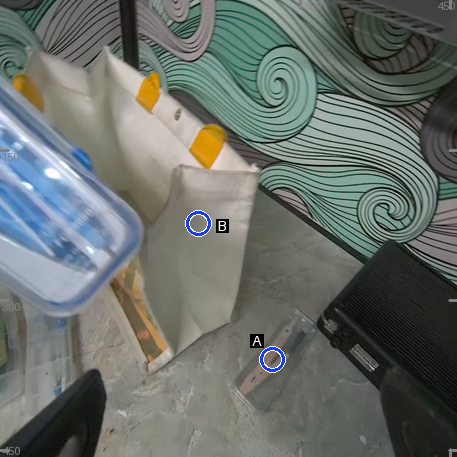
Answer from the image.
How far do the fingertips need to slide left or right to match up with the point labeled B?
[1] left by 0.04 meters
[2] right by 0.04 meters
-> [1] left by 0.04 meters
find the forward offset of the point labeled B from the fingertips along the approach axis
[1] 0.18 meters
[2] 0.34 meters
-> [1] 0.18 meters
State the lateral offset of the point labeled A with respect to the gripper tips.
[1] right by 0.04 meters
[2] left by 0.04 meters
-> [1] right by 0.04 meters
